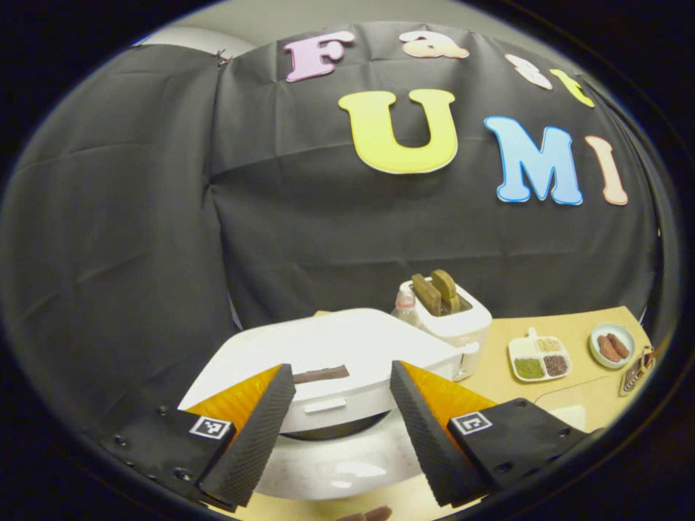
**Tell me the distance from the viewpoint to the point at (285, 218). Answer in cm. No need to be exact.**
66

**Along the viewing direction, how far away is the point at (156, 210), in cm? No need to be exact.**
49

**Checking: how far is the point at (186, 216) from the point at (219, 161), in cm? No need to be exact.**
25

